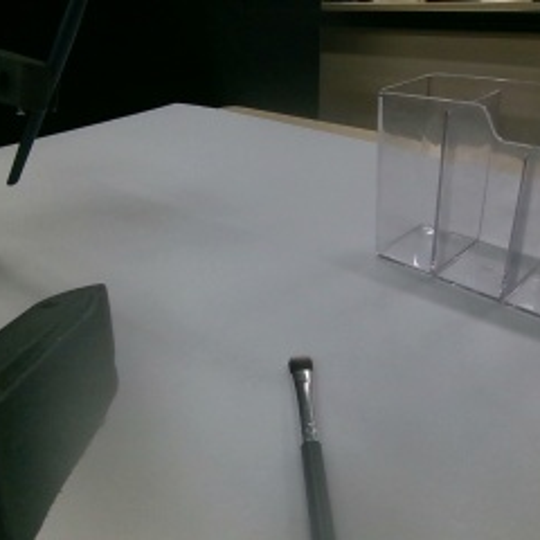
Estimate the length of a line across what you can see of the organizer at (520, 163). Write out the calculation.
Actual size ≈ 11.8 cm
Opposite edges: (511, 305), (531, 83)
Apparent size = √((531 - 511)² + (305 - 83)²) = 223 px
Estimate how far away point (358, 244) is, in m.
0.322
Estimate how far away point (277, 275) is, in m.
0.294
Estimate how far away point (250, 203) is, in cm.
39.2
